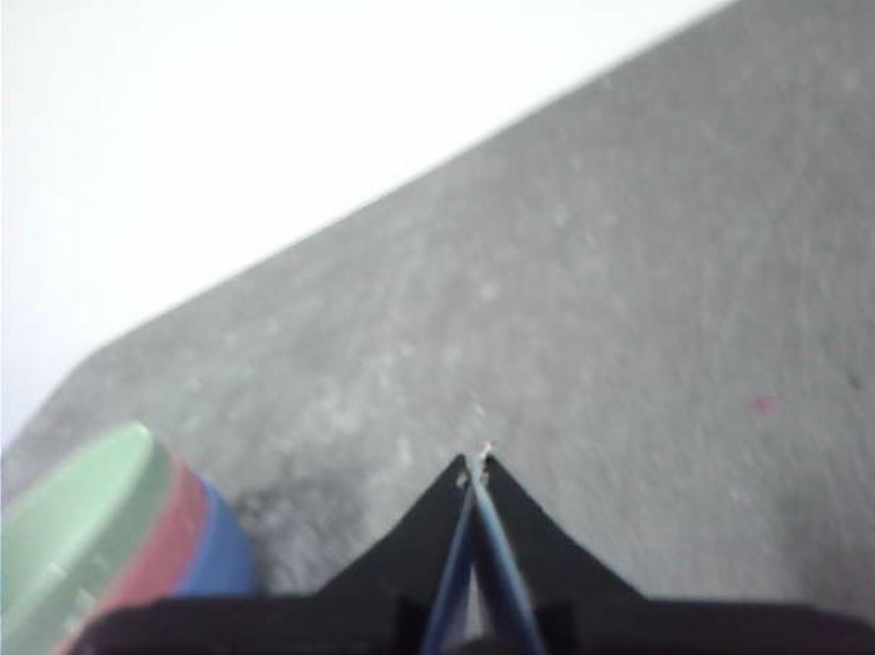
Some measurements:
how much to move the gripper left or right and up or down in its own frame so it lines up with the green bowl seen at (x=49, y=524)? left 23.6 centimetres, down 15.2 centimetres
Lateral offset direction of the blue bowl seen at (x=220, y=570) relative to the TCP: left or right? left
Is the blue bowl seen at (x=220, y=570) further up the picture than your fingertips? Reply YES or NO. NO
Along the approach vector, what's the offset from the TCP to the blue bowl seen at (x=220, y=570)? approx. 13.6 centimetres
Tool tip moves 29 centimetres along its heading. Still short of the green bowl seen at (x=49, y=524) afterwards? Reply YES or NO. NO
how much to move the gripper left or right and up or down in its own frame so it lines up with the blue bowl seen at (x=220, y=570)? left 12.0 centimetres, down 14.0 centimetres
